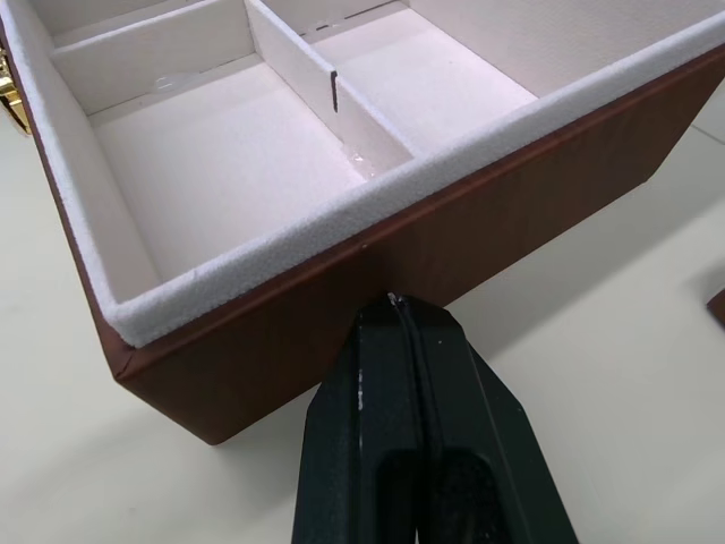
Straight-line distance, the surface at (245,169) to the surface at (522,147): eleven centimetres.
Measured from the camera, the surface at (170,243) is fifteen centimetres away.
Measured from the camera, the surface at (244,485) is ten centimetres away.
The estimated distance from the surface at (244,485) to the surface at (588,469) is eight centimetres.
A string stretched from the surface at (198,418) to the surface at (406,104) would measure fourteen centimetres.
The surface at (198,418) lies at roughly ten centimetres from the camera.
Between the surface at (588,469) and the surface at (406,104), the more distant from the lens is the surface at (406,104).
From the look of it, the surface at (522,147) is nine centimetres from the camera.
